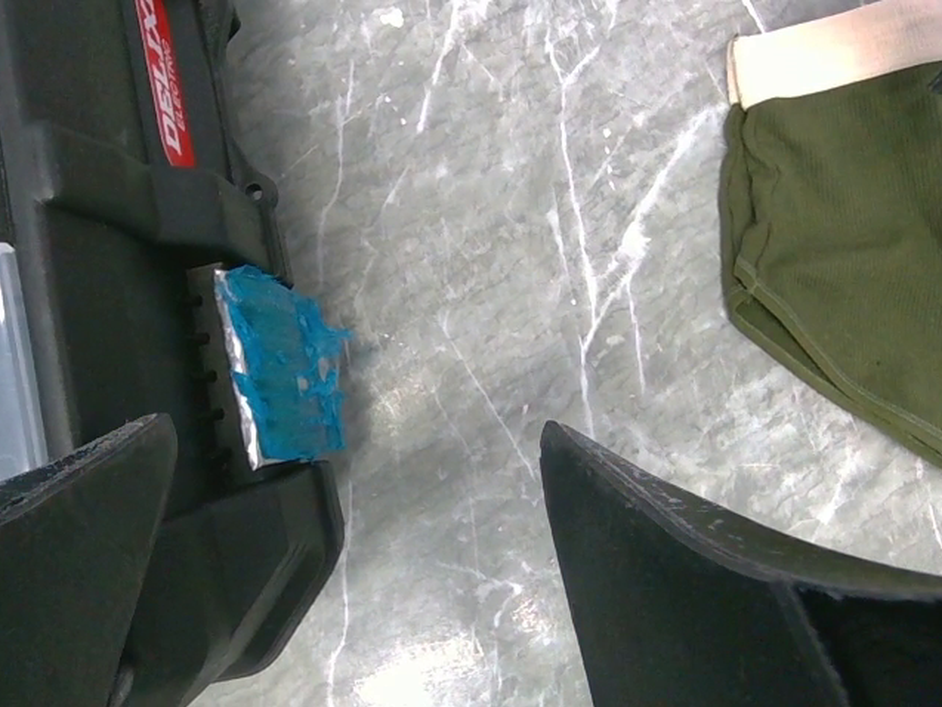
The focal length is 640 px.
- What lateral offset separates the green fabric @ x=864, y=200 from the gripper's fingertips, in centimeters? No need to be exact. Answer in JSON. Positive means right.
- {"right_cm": 25}
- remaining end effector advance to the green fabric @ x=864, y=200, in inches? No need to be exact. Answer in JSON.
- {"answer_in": 7}
